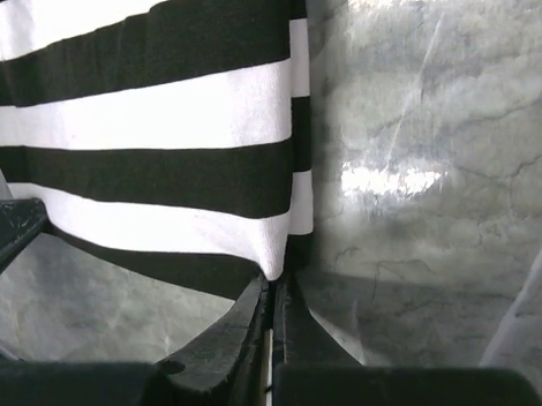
From where this photo was taken, how far away is point (106, 306)?
=> 25.1 centimetres.
Need to know if point (254, 324) is further from the camera than point (281, 383). Return a boolean.
=> True
Determine whether point (186, 203) is located at a distance greater than 30 centimetres from the camera. Return a boolean.
=> False
Give me the direct distance from point (281, 383) to point (254, 324).
=> 6.7 centimetres.
